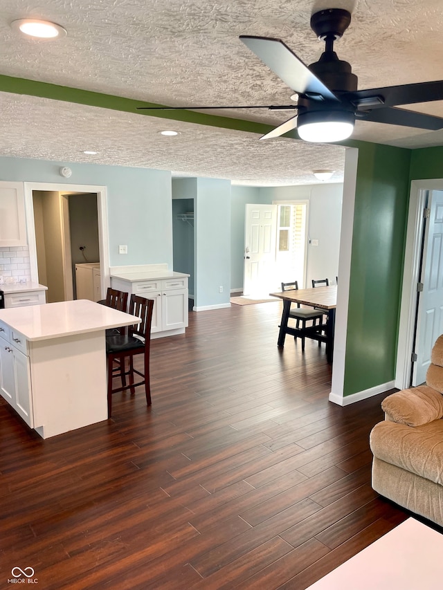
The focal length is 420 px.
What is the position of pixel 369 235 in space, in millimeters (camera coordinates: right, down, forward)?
(1316, -530, 3766)

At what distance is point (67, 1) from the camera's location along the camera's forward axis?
1391 millimetres

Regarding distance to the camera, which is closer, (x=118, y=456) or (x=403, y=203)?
(x=118, y=456)

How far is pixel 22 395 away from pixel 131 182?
11.6 ft

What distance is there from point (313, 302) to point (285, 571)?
316 centimetres

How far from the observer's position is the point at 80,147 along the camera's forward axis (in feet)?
13.3

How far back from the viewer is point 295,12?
1.45 m

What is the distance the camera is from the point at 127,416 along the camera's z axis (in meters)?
3.60

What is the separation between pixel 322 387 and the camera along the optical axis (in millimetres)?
4281

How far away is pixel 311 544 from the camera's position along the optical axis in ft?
7.17

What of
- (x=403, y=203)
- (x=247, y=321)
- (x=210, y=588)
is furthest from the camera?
(x=247, y=321)

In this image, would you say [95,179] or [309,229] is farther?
[309,229]

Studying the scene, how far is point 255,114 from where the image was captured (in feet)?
9.21

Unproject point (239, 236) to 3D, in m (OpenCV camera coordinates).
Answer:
(0.39, -1.31, 9.39)

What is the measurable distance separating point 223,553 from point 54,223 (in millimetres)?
6218

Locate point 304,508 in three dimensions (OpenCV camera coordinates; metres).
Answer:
(0.49, 1.24, 2.47)

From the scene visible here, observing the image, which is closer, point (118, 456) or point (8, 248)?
point (118, 456)

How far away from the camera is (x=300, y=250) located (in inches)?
372

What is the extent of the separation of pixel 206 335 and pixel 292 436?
3015mm

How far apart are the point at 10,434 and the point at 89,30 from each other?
289cm

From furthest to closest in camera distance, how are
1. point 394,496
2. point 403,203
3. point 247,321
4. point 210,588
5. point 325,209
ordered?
point 325,209, point 247,321, point 403,203, point 394,496, point 210,588

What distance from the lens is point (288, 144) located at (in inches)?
144

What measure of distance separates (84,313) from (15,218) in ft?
6.79
